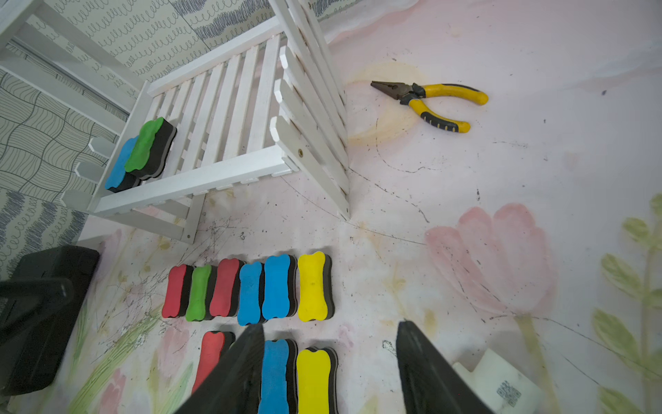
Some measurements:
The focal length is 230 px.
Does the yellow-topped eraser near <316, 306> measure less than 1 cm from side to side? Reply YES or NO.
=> NO.
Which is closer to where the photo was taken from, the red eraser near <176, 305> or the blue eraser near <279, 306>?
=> blue eraser
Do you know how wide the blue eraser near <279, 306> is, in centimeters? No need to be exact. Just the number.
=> 4
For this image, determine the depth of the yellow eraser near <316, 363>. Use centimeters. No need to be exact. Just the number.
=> 24
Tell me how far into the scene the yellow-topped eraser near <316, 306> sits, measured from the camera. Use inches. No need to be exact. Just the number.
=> 10
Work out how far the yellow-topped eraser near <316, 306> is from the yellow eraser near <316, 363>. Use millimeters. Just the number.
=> 49
